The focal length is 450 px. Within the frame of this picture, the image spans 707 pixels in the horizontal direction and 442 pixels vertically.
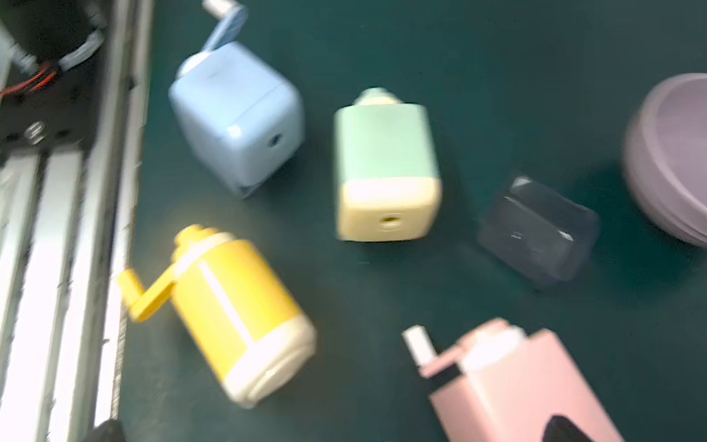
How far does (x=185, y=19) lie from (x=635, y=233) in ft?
1.321

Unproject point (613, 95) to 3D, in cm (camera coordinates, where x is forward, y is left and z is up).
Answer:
(40.4, -22.4, 10.3)

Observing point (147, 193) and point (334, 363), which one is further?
point (147, 193)

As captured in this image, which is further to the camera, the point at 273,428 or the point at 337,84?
the point at 337,84

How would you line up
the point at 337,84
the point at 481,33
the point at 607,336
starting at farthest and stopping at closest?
the point at 481,33
the point at 337,84
the point at 607,336

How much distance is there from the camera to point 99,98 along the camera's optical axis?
339 millimetres

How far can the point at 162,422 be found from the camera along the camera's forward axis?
263 mm

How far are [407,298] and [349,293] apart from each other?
0.038m

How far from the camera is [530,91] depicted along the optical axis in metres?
0.396

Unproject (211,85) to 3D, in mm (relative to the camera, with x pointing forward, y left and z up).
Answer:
(268, 88, 78)

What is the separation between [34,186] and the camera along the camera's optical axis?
0.311 m

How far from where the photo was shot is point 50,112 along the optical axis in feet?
1.056

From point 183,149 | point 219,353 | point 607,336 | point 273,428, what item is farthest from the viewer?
point 183,149

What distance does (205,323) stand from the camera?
0.725 feet

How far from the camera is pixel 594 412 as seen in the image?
0.217m

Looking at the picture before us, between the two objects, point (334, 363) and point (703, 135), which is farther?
point (703, 135)

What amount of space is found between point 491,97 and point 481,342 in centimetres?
22.8

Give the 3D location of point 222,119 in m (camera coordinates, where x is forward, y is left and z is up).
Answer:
(0.260, 0.077, 0.056)

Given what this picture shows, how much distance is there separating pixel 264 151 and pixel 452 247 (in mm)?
145

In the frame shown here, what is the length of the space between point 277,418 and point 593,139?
1.032ft

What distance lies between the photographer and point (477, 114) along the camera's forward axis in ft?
1.247

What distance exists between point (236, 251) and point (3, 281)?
0.171 m

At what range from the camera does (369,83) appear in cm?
38.2
